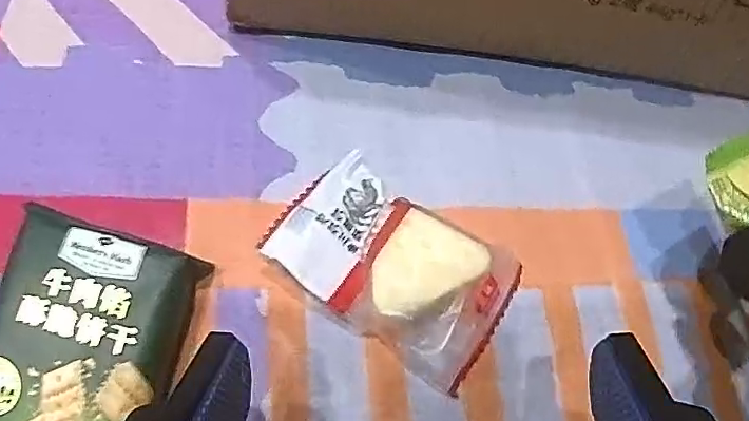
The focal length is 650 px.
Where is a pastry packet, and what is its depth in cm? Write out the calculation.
Pixel: (377, 259)
Edge pixels: (294, 202), (491, 333)
Size in the image = sqrt((491 - 294)^2 + (333 - 202)^2) = 237 px
True size: about 6.0 cm
Depth = focal length * true size / size in the image = 650 * 6.0 / 237 = 16.5 cm
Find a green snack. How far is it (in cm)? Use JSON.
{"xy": [746, 191], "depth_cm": 15.3}
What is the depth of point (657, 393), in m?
0.090
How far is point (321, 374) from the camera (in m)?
0.150
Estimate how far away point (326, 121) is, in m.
0.190
